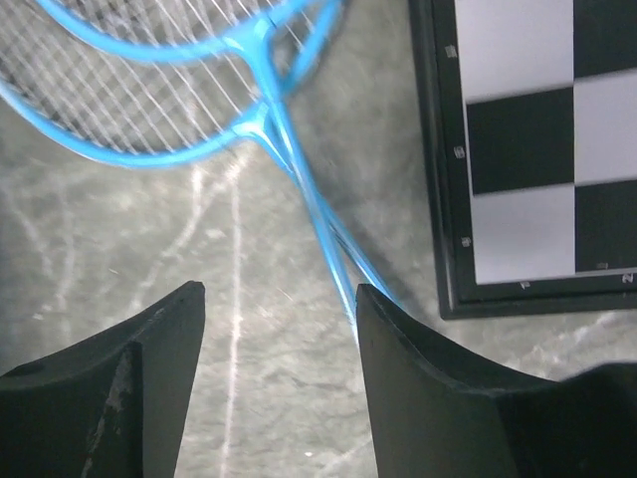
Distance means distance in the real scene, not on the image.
direct distance the spot at pixel (391, 145)–the spot at pixel (350, 102) - 26 mm.
the spot at pixel (175, 126) observed depth - 200 mm.
farther item, the spot at pixel (576, 458) vs the spot at pixel (275, 87) - The spot at pixel (275, 87).
distance from the spot at pixel (1, 42) to the spot at pixel (175, 126) - 99 mm.
depth at the spot at pixel (391, 145) - 188 mm.
measured depth of the spot at pixel (207, 173) - 205 mm.
